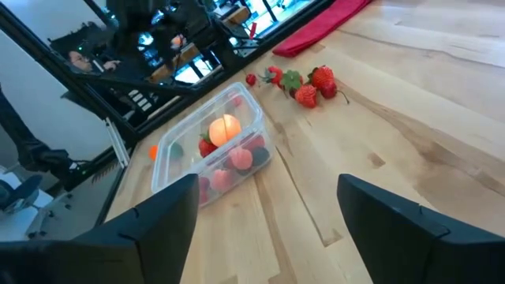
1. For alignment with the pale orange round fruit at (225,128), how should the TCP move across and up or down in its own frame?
5.1 cm left, then 6.0 cm down
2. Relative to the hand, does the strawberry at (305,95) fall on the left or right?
right
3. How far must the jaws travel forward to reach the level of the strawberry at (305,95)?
~27.1 cm
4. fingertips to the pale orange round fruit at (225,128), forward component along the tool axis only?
~26.6 cm
